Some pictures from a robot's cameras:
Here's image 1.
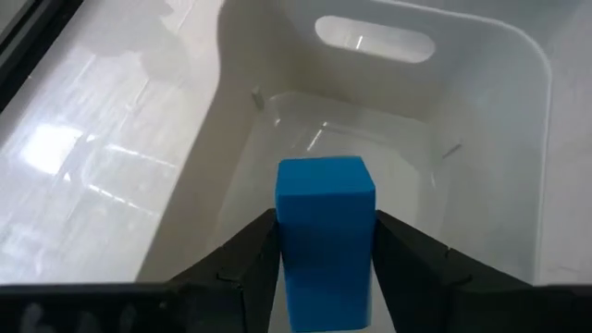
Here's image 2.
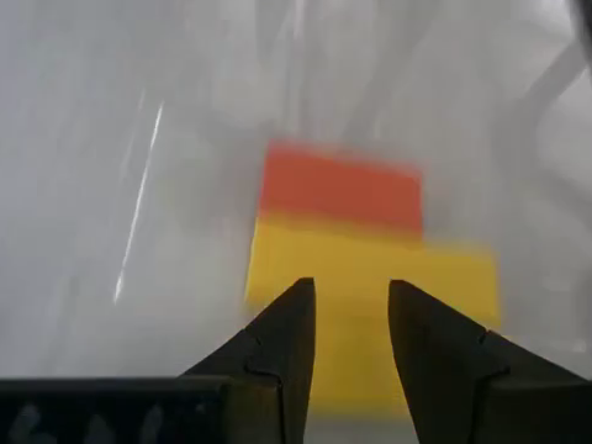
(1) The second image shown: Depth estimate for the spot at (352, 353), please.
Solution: 13.7 cm
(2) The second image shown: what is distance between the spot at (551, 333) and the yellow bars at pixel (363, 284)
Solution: 10.0 cm
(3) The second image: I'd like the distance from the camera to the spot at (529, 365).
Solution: 6.0 cm
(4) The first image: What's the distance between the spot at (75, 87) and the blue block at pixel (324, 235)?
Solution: 25.0 cm
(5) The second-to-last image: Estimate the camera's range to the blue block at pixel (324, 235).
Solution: 9.7 cm
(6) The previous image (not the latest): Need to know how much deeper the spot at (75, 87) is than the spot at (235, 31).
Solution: 8.9 cm
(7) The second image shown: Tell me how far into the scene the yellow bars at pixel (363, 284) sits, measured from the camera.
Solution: 14.6 cm
